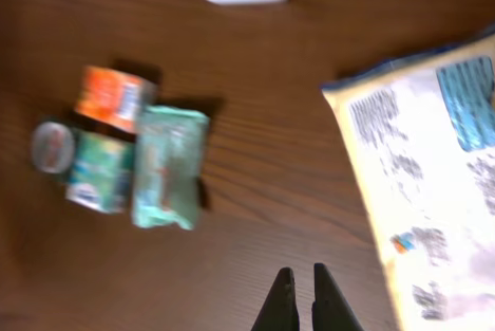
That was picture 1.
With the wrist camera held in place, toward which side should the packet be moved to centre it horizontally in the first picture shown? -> left
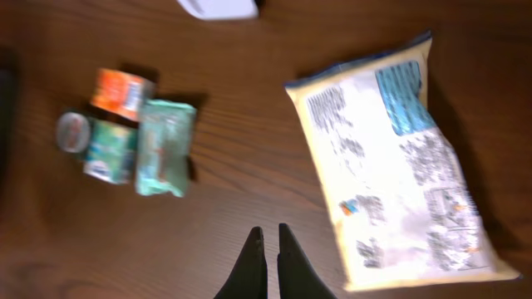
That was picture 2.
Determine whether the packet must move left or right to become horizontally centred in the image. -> left
